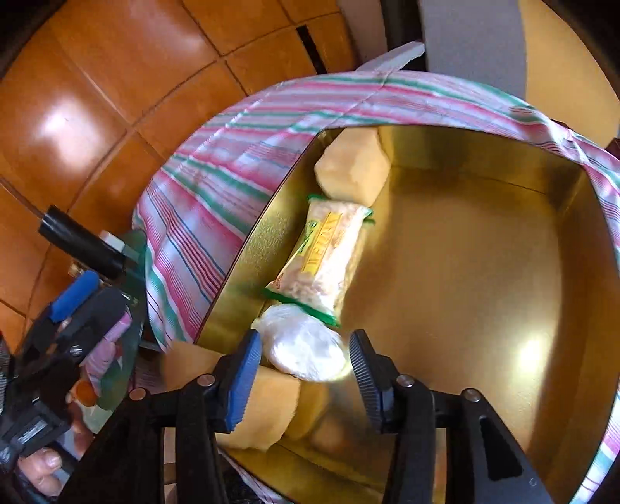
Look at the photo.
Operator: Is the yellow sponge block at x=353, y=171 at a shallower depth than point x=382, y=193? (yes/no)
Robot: Yes
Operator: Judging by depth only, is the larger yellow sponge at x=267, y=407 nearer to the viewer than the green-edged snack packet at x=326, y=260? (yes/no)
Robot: Yes
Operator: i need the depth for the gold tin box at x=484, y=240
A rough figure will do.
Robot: About 15 centimeters
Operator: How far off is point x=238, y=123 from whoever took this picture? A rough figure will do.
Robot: About 45 centimeters
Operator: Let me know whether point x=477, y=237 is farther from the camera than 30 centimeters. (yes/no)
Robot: No
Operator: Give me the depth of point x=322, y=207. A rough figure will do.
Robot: About 19 centimeters
